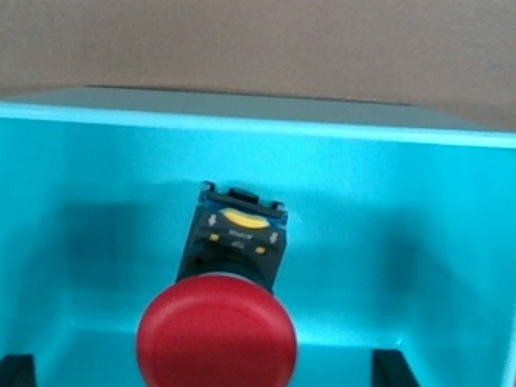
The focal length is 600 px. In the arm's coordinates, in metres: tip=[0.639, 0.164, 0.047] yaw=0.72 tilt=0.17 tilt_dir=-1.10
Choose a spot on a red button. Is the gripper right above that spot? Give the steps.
Red button: at (216, 339)
Spot straight below the gripper: (206, 368)
Error right in the picture ≈ 0.005 m
Error up in the picture ≈ 0.022 m
Picture right, in the arm's axes = (cos(yaw), sin(yaw)) = (cos(0.72), sin(0.72)) = (0.752, 0.659)
Picture up, in the arm's axes = (-sin(yaw), cos(yaw)) = (-0.659, 0.752)
Move = error right × picture right + error up × picture up = 0.005 × (0.752, 0.659) + 0.022 × (-0.659, 0.752) = (-0.011, 0.020) m
Goal = tip + move = (0.639, 0.164) + (-0.011, 0.020) = (0.628, 0.184) m
Distance to move = √((-0.011)² + 0.020²) = 0.023 m
Lined up (within 0.02 m)? 0.023 ≥ 0.02, so no
